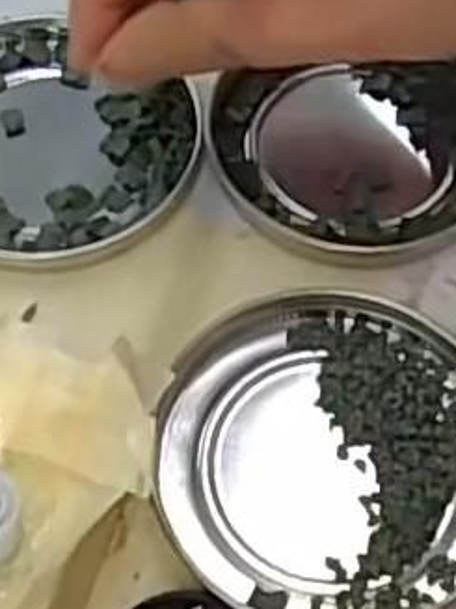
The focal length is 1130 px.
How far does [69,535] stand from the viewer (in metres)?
0.215

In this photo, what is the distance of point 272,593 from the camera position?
241mm

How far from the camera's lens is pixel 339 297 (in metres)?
0.269

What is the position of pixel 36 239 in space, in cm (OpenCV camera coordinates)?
(-4.8, -1.7, 28.6)

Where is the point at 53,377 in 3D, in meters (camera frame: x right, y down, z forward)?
(-0.035, 0.014, 0.230)

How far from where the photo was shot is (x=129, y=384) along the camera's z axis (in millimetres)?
229

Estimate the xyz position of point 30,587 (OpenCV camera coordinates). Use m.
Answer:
(-0.036, 0.051, 0.209)

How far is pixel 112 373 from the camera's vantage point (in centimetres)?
23.1

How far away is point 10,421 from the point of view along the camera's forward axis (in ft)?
0.737

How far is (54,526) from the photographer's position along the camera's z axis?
0.706 feet

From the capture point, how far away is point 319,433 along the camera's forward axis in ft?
0.861

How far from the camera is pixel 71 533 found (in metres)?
0.215
